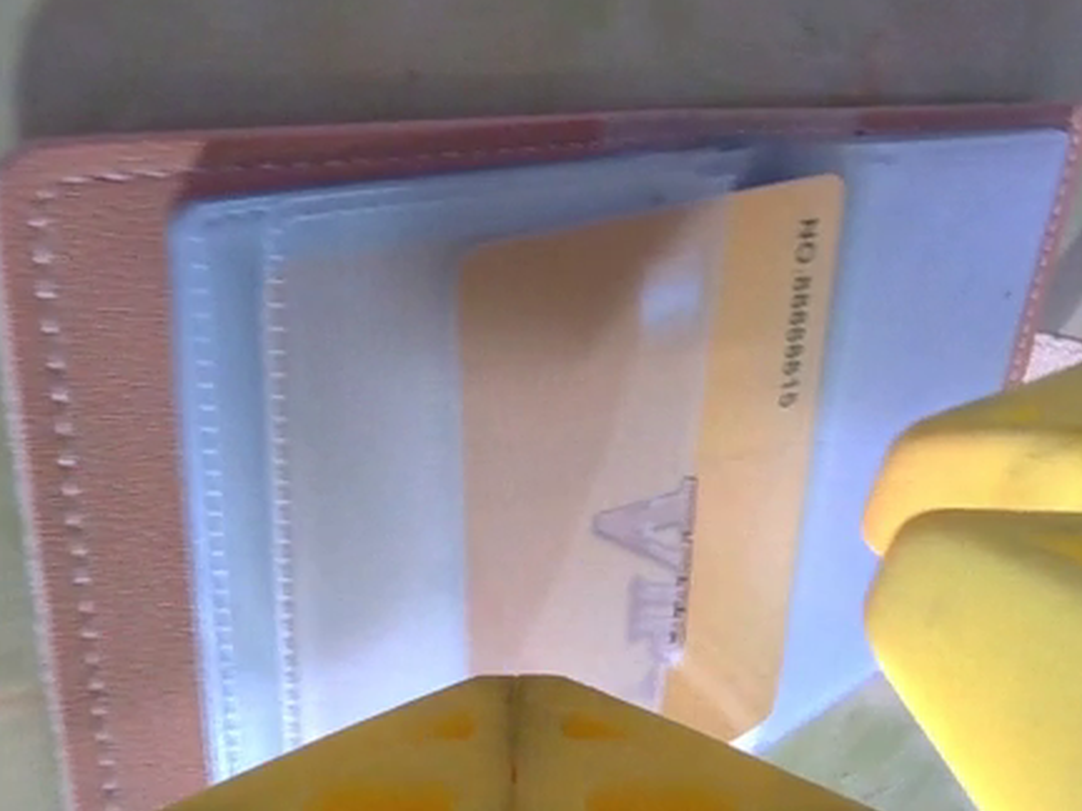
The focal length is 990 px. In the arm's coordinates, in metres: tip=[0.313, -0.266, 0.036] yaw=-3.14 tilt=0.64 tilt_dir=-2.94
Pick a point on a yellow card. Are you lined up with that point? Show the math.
Yellow card: at (667, 439)
Where the gripper would land, going straight down: (423, 581)
Error right in the picture ≈ 0.035 m
Error up in the picture ≈ 0.008 m
Picture right, in the arm's axes = (cos(yaw), sin(yaw)) = (cos(-3.14), sin(-3.14)) = (-1.000, -0.002)
Picture up, in the arm's axes = (-sin(yaw), cos(yaw)) = (0.002, -1.000)
Move = error right × picture right + error up × picture up = 0.035 × (-1.000, -0.002) + 0.008 × (0.002, -1.000) = (-0.035, -0.008) m
Target = tip + move = (0.313, -0.266) + (-0.035, -0.008) = (0.278, -0.274) m
Distance to move = √((-0.035)² + (-0.008)²) = 0.036 m
Lined up (within 0.02 m)? 0.036 ≥ 0.02, so no
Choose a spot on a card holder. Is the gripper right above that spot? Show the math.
Card holder: at (331, 411)
Where the gripper would land, going straight down: (423, 581)
Error right in the picture ≈ -0.010 m
Error up in the picture ≈ 0.023 m
Picture right, in the arm's axes = (cos(yaw), sin(yaw)) = (cos(-3.14), sin(-3.14)) = (-1.000, -0.002)
Picture up, in the arm's axes = (-sin(yaw), cos(yaw)) = (0.002, -1.000)
Move = error right × picture right + error up × picture up = -0.010 × (-1.000, -0.002) + 0.023 × (0.002, -1.000) = (0.010, -0.023) m
Target = tip + move = (0.313, -0.266) + (0.010, -0.023) = (0.323, -0.289) m
Distance to move = √(0.010² + (-0.023)²) = 0.025 m
Lined up (within 0.02 m)? 0.025 ≥ 0.02, so no
